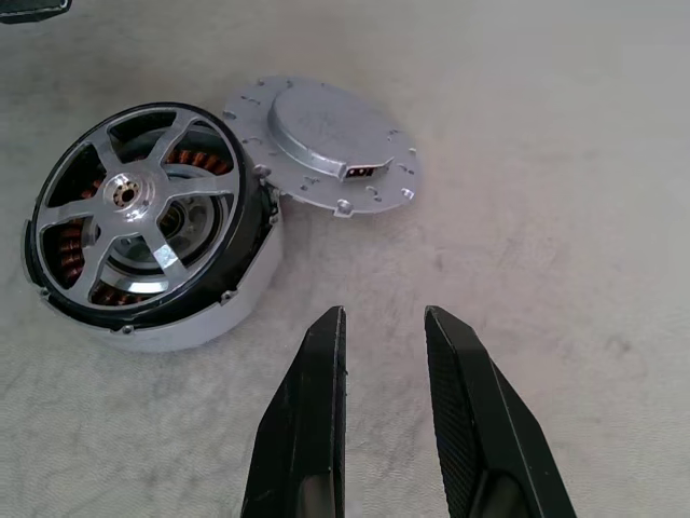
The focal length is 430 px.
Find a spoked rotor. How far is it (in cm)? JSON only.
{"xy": [138, 201], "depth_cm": 13.9}
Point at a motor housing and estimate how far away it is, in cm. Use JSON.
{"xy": [210, 314], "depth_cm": 14.0}
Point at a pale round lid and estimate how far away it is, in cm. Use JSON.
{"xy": [328, 134], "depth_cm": 17.8}
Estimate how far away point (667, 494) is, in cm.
14.5
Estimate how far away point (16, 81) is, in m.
0.227
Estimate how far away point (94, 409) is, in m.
0.150
